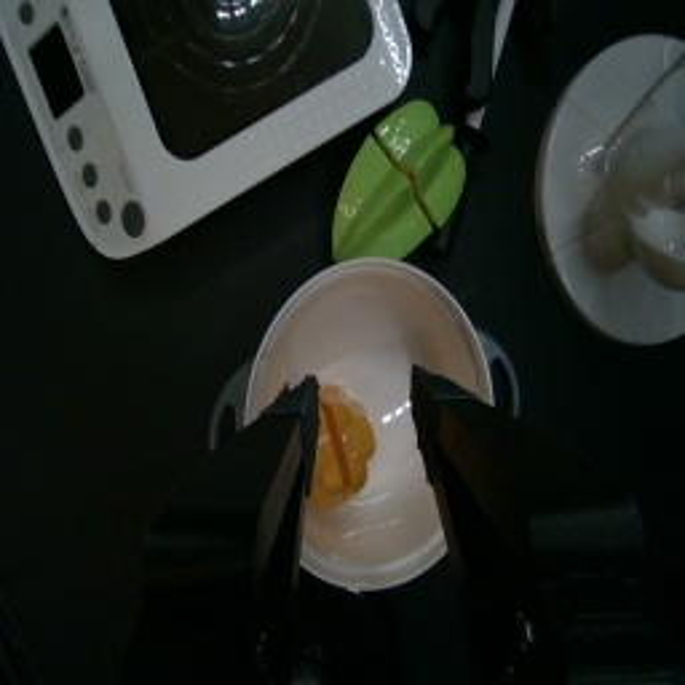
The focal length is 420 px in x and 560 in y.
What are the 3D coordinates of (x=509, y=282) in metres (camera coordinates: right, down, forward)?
(0.097, -0.027, 0.243)

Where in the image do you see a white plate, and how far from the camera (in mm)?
[571, 204], 241 mm

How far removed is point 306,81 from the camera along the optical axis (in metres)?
0.20

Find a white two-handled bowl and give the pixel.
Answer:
(373,343)

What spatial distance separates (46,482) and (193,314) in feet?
0.34

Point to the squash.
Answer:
(335, 450)

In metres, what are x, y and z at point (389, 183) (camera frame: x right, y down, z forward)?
(0.023, -0.058, 0.201)

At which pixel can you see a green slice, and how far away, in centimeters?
(405,183), 20.0 centimeters

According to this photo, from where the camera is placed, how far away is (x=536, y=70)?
0.24 metres

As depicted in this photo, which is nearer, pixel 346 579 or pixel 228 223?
pixel 346 579

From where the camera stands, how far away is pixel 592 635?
66 millimetres

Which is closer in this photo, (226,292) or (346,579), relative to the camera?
(346,579)

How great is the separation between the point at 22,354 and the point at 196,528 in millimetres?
206

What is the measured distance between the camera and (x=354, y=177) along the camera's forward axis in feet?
0.68

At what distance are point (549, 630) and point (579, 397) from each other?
8.21 inches

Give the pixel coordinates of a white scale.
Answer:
(215, 97)

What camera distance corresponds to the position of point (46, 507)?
221 millimetres

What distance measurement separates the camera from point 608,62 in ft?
0.80

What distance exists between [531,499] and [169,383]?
0.646 ft

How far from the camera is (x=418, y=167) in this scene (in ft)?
0.65

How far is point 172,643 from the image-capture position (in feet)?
0.22
